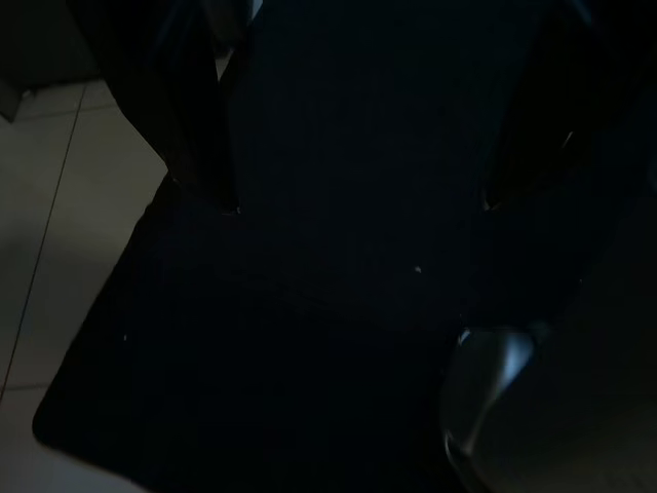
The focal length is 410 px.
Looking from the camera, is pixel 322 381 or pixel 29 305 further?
pixel 29 305

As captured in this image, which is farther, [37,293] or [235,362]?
[37,293]

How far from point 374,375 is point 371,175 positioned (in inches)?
13.00

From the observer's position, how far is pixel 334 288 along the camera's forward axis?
63.7 centimetres

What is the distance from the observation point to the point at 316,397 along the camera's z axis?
1.922 ft

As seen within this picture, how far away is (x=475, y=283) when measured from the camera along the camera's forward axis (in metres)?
0.61

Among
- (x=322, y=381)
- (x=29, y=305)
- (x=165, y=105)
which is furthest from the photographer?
(x=29, y=305)

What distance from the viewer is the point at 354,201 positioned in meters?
0.68

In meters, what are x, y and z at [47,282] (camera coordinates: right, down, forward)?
(-0.606, 0.064, 0.865)

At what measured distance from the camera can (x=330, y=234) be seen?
0.67 metres

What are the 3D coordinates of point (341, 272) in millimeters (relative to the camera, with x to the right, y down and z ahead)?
(20, 30, 644)

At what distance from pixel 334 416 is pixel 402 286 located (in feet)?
0.71

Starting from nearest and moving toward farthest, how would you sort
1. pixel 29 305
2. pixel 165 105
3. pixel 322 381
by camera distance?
pixel 165 105 → pixel 322 381 → pixel 29 305

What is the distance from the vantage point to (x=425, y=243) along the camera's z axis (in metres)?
0.64

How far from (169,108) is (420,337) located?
56.9 centimetres

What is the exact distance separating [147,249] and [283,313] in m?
0.28

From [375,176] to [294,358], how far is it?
331 millimetres

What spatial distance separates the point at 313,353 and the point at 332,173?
0.31 metres

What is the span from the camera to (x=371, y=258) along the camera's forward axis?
0.65m

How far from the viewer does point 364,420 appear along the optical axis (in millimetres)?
568

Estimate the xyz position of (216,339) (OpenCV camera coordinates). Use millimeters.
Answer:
(-177, 135, 637)

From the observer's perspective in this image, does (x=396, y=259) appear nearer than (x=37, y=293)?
Yes

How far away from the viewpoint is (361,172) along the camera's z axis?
0.70 m
